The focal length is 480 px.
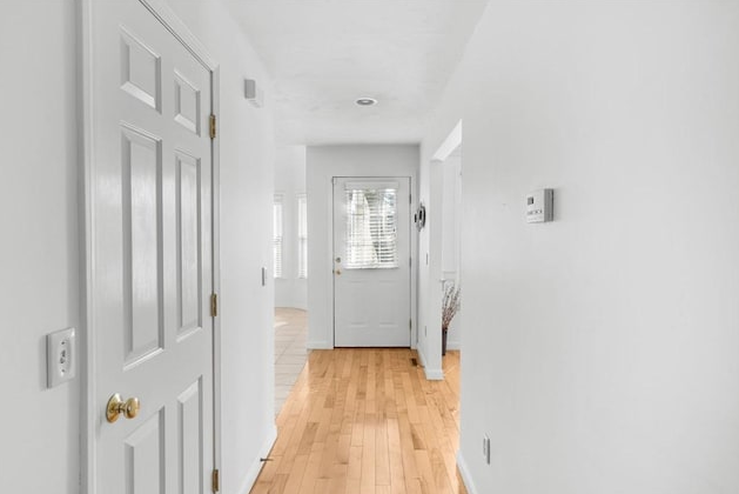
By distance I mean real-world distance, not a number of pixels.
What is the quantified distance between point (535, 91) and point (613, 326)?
2.86 ft

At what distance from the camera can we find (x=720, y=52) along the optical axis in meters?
0.73

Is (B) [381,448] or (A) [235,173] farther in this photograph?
(B) [381,448]

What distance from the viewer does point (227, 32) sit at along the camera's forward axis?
2248mm

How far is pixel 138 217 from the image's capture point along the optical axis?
1385 millimetres

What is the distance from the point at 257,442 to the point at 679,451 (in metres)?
2.48

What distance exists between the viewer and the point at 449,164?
5902 millimetres

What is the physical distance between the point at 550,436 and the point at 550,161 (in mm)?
826

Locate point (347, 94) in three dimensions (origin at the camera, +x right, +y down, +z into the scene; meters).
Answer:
(-0.17, -1.16, 3.67)

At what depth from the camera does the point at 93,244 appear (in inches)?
44.6

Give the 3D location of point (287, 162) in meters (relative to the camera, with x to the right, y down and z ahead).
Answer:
(-1.63, -1.66, 9.51)

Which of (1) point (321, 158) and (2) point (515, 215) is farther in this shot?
(1) point (321, 158)

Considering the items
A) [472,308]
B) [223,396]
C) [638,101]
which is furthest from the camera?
[472,308]

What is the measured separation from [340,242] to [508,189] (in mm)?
4124

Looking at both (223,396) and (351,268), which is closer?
(223,396)

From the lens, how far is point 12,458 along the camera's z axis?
89 centimetres

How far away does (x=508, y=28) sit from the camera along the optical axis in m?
1.89

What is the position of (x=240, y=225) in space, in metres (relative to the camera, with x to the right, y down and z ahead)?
(-0.66, -0.11, 2.47)

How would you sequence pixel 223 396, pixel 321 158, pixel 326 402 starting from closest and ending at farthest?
1. pixel 223 396
2. pixel 326 402
3. pixel 321 158

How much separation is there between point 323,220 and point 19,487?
505cm

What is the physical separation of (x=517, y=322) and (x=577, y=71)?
2.96 ft

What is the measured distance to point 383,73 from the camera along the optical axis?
10.4ft

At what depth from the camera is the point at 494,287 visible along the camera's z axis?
212 cm
